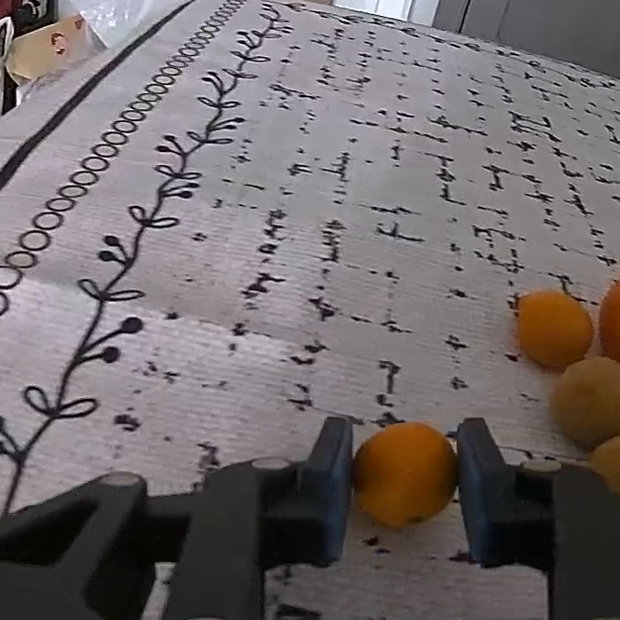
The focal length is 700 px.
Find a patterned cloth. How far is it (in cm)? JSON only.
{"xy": [323, 208], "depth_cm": 25.7}
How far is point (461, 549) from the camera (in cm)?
16.1
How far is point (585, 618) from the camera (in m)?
0.06
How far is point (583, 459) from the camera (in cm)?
19.4
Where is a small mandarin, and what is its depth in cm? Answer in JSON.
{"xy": [405, 474], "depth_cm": 13.3}
